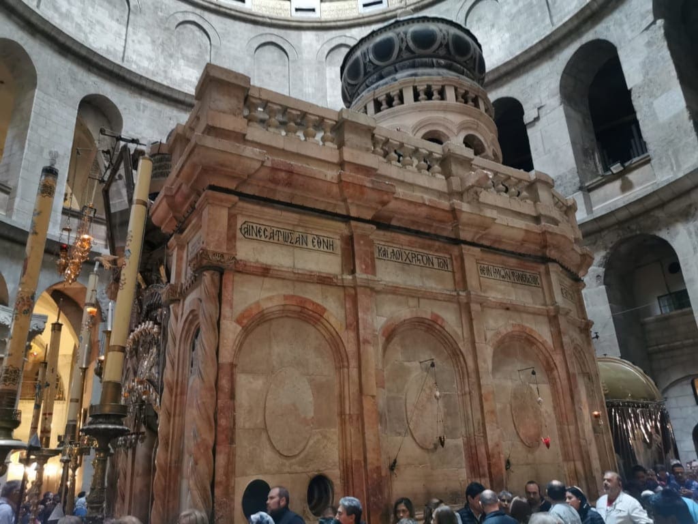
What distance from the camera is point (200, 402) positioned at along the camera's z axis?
6879mm

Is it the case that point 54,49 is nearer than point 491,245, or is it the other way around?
point 491,245

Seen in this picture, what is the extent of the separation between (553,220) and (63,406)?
23524mm

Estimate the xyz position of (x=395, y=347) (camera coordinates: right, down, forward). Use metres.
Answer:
(0.79, 1.44, 9.12)

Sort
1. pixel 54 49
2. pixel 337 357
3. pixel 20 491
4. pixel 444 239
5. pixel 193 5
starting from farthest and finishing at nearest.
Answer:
pixel 193 5, pixel 54 49, pixel 444 239, pixel 337 357, pixel 20 491

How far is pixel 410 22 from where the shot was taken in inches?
661

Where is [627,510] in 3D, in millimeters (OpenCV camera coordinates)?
(3136, 2798, 6082)

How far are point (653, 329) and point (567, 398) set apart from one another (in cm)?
1403

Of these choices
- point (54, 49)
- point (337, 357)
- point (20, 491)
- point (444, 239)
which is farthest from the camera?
point (54, 49)

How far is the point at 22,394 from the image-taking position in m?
25.0

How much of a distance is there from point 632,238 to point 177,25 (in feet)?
83.6

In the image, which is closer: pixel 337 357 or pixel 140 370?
pixel 337 357

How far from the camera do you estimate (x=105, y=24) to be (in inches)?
1043

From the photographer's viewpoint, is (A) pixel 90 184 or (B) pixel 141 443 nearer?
(B) pixel 141 443

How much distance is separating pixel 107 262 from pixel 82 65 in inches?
774

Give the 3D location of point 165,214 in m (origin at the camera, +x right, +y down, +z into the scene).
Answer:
(-3.14, -0.81, 9.27)

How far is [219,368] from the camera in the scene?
7.18 m

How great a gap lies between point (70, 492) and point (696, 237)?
20341mm

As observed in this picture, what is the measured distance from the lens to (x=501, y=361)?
33.6 feet

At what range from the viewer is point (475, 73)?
17297 millimetres

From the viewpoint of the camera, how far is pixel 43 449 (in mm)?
6203

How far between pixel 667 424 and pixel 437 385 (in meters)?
12.7

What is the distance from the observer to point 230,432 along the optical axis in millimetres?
7000
